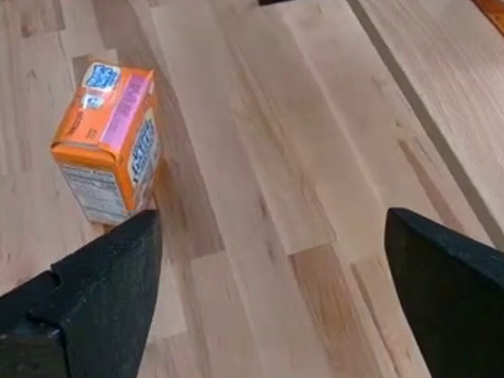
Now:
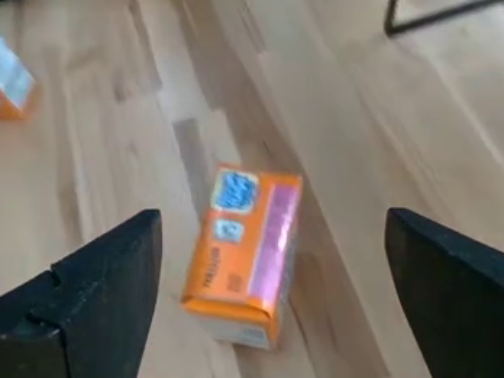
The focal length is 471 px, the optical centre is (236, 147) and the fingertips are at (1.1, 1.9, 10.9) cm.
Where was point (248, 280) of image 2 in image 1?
[102, 132]
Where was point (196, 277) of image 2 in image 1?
[63, 129]
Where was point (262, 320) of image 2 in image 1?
[110, 161]
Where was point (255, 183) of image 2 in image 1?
[117, 72]
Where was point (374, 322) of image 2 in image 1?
[214, 203]
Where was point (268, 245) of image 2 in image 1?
[120, 112]
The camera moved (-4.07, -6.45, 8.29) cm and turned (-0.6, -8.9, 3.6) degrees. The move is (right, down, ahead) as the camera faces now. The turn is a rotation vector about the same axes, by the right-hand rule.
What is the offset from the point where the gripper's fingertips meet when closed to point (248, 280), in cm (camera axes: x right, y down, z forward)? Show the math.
Match in image 1: (102, 132)
Lens distortion: small
Without the rotation = (102, 132) rotated by (0.6, 8.9, -3.6) degrees = (177, 134)
Parallax in y = 134 − 280 = -146 px
Pixels from centre = 134 − 147 = -13 px
Depth = (focal length × move down − pixels from centre × move ahead) / parallax = (471 × (-6.45) − (-13) × 8.29) / (-146) = (-3037.95 − (-107.77)) / (-146) = -2930.18 / (-146) = 20.1 cm
Right of the camera = (x − centre x) × depth / focal length = (248 − 236) × 20.1 / 471 = 0.5 cm
Down from the camera = (y − centre y) × depth / focal length = (280 − 147) × 20.1 / 471 = 5.7 cm
Offset = (right, down, depth) − fingertips = (0.5, 5.7, 20.1) − (1.1, 1.9, 10.9) = (-0.6, 3.8, 9.2) cm
If I closed now, would that point be between the fingertips? no
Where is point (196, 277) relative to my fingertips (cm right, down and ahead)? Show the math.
Match in image 1: (63, 129)
Lens distortion: small
Without the rotation = (63, 129) rotated by (0.6, 8.9, -3.6) degrees = (141, 133)
Parallax in y = 133 − 277 = -144 px
Pixels from centre = 133 − 147 = -14 px
Depth = (focal length × move down − pixels from centre × move ahead) / parallax = (471 × (-6.45) − (-14) × 8.29) / (-144) = (-3037.95 − (-116.06)) / (-144) = -2921.89 / (-144) = 20.3 cm
Right of the camera = (x − centre x) × depth / focal length = (196 − 236) × 20.3 / 471 = -1.7 cm
Down from the camera = (y − centre y) × depth / focal length = (277 − 147) × 20.3 / 471 = 5.6 cm
Offset = (right, down, depth) − fingertips = (-1.7, 5.6, 20.3) − (1.1, 1.9, 10.9) = (-2.8, 3.7, 9.4) cm
If I closed now, would that point be between the fingertips? no
